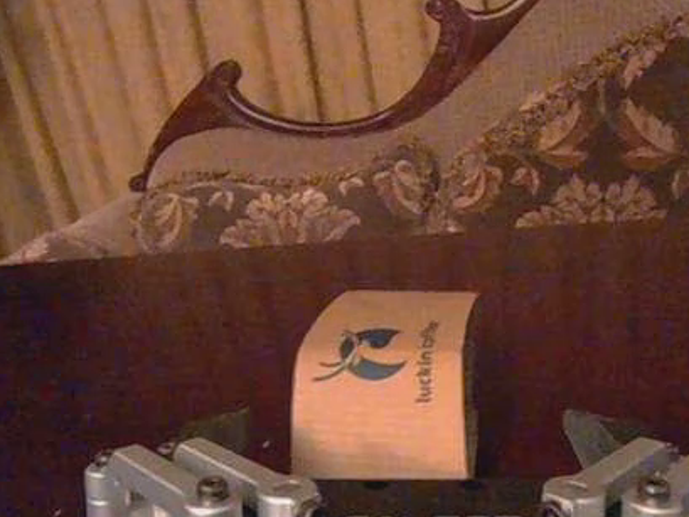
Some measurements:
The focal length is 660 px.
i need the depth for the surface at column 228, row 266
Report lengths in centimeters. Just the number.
45.6

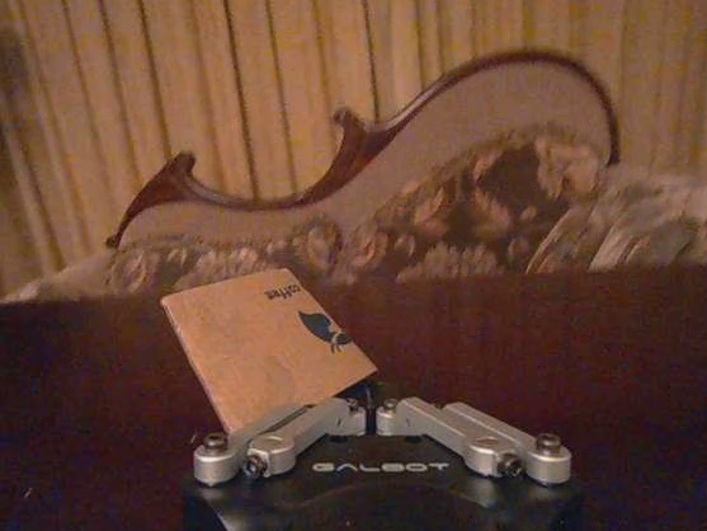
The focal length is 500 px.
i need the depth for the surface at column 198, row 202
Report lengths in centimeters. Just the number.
168.5

